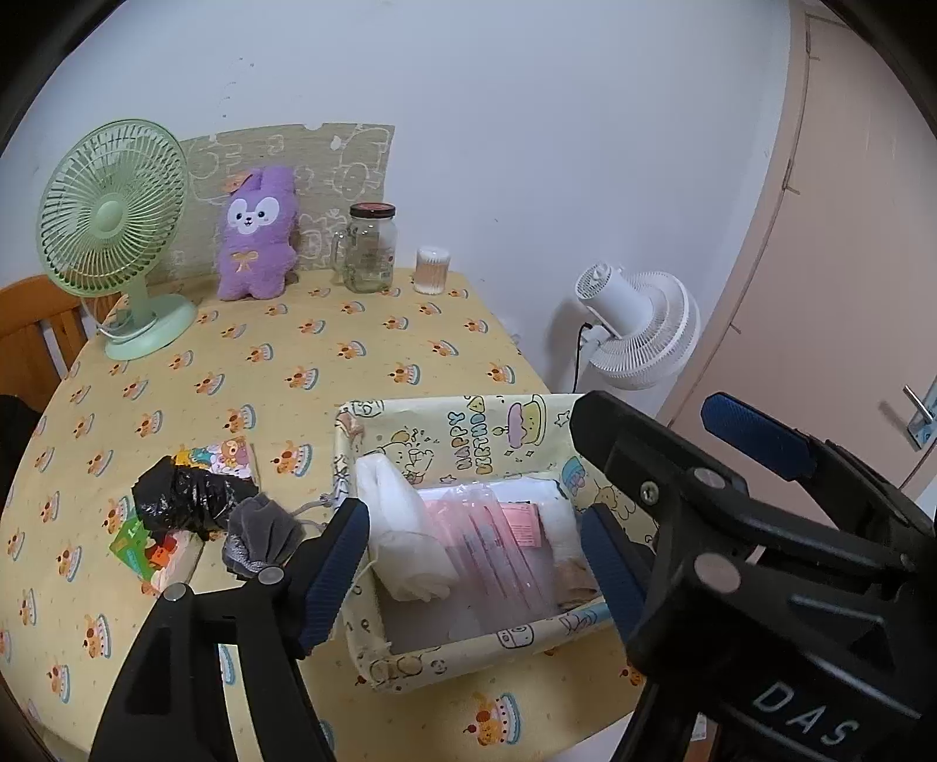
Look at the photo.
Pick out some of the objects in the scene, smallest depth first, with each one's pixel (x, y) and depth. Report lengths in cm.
1. black plastic bag: [168, 496]; 17.3 cm
2. patterned storage box: [434, 442]; 24.3 cm
3. pink plastic package: [475, 531]; 25.4 cm
4. purple plush toy: [256, 254]; 43.8 cm
5. glass mason jar: [362, 253]; 50.4 cm
6. cotton swab container: [431, 271]; 55.7 cm
7. white fan: [649, 330]; 66.5 cm

